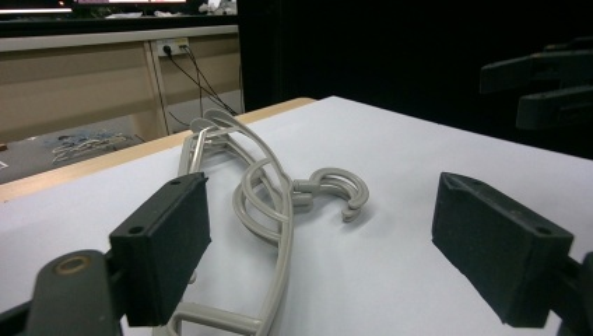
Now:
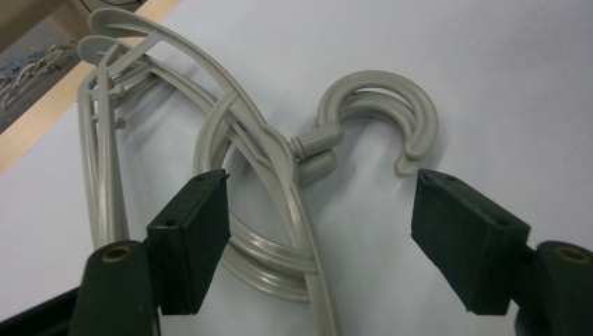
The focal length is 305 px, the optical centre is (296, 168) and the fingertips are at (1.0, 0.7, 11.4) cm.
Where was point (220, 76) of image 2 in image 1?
[267, 151]
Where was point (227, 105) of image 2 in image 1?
[264, 162]
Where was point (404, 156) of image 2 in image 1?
[348, 207]
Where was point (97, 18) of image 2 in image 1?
[208, 113]
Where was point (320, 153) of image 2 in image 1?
[306, 192]
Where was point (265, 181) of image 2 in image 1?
[274, 200]
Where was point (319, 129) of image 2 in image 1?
[309, 180]
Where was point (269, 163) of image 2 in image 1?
[279, 191]
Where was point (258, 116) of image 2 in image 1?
[281, 170]
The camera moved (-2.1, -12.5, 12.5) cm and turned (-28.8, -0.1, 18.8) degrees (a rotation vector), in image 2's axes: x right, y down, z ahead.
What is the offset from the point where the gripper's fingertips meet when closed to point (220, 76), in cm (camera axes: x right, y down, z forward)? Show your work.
In image 1: (267, 151)
Lens distortion: small
Without the rotation = (267, 151) rotated by (28.8, 0.1, -18.8) degrees = (230, -6)
Shift in y = -6 - 76 = -82 px
Pixels from centre = -6 - 168 = -174 px
Depth = (focal length * move down - pixels from centre * move ahead) / shift = (305 * (-12.5) - (-174) * 12.5) / (-82) = (-3812.5 - (-2175)) / (-82) = -1637.5 / (-82) = 20.0 cm
Right of the camera = (x - centre x) * depth / focal length = (220 - 296) * 20.0 / 305 = -5.0 cm
Down from the camera = (y - centre y) * depth / focal length = (76 - 168) * 20.0 / 305 = -6.0 cm
Offset = (right, down, depth) - fingertips = (-5.0, -6.0, 20.0) - (1.0, 0.7, 11.4) = (-6.0, -6.7, 8.6) cm
Between the fingers? no
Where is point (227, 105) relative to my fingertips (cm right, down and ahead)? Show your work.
In image 1: (264, 162)
Lens distortion: small
Without the rotation = (264, 162) rotated by (28.8, 0.1, -18.8) degrees = (232, 9)
Shift in y = 9 - 105 = -96 px
Pixels from centre = 9 - 168 = -159 px
Depth = (focal length * move down - pixels from centre * move ahead) / shift = (305 * (-12.5) - (-159) * 12.5) / (-96) = (-3812.5 - (-1987.5)) / (-96) = -1825 / (-96) = 19.0 cm
Right of the camera = (x - centre x) * depth / focal length = (227 - 296) * 19.0 / 305 = -4.3 cm
Down from the camera = (y - centre y) * depth / focal length = (105 - 168) * 19.0 / 305 = -3.9 cm
Offset = (right, down, depth) - fingertips = (-4.3, -3.9, 19.0) - (1.0, 0.7, 11.4) = (-5.3, -4.6, 7.6) cm
Between the fingers? no
